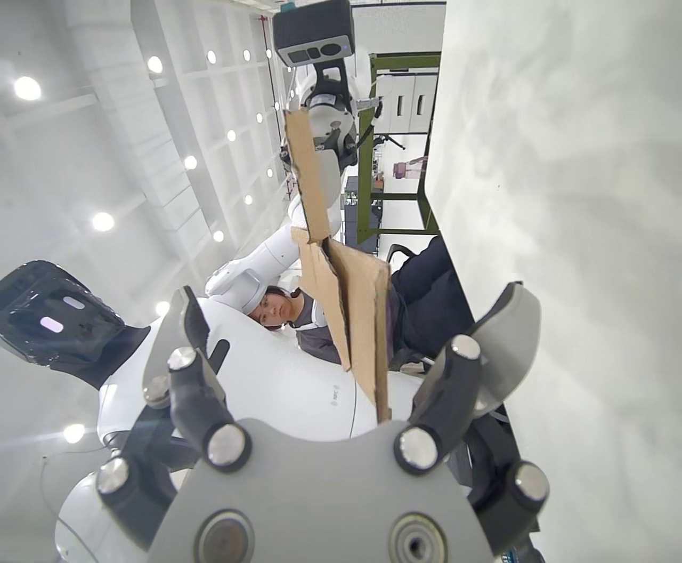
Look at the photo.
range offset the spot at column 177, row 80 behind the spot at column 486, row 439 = 13.5 ft
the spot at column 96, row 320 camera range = 1.5 ft
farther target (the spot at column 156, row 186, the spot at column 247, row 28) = the spot at column 247, row 28
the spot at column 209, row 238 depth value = 17.7 ft
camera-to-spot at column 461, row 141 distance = 1.3 ft
